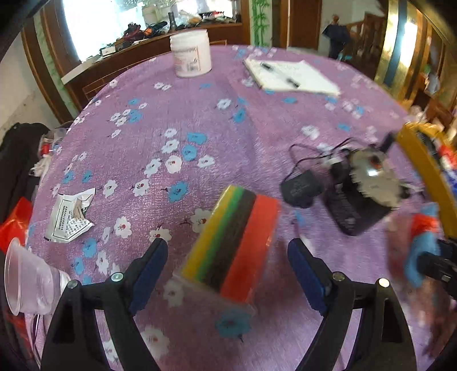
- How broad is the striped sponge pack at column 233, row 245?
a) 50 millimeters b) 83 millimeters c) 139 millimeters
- a
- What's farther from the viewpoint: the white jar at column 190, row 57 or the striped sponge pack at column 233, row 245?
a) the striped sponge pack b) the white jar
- b
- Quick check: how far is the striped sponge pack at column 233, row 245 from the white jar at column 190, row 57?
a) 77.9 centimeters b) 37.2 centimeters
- b
